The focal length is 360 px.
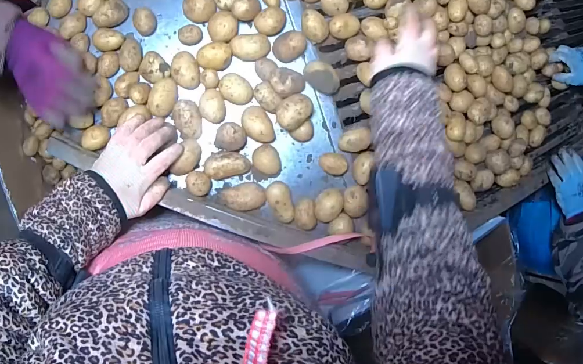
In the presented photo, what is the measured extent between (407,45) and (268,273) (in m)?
0.336

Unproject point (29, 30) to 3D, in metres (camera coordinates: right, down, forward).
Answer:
(-0.332, -0.171, 0.325)

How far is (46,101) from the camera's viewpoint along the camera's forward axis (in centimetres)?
38.0

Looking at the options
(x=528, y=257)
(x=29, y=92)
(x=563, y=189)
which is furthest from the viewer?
(x=528, y=257)

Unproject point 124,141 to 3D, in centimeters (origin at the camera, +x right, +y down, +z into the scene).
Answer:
(-21.9, -4.7, 42.9)

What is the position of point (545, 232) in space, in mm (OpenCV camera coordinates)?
(649, 154, 751)

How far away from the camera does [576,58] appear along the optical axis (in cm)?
53.7

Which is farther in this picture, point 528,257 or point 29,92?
point 528,257

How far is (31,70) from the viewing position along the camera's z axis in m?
0.344

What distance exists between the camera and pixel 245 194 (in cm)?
51.1

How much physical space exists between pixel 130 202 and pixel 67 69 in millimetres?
188

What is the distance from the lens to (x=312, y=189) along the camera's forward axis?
562mm

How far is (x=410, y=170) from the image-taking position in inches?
14.32

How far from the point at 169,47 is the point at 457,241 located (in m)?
0.472

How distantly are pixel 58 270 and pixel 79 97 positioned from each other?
8.57 inches

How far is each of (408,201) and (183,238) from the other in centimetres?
26.7

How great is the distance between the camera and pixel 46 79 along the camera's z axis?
0.359 m

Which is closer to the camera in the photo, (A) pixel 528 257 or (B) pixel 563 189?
(B) pixel 563 189

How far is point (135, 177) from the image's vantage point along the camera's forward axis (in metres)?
0.424

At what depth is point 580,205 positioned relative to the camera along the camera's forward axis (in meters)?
0.533

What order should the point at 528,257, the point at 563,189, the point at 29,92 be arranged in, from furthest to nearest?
the point at 528,257 > the point at 563,189 > the point at 29,92

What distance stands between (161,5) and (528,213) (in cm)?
89.9
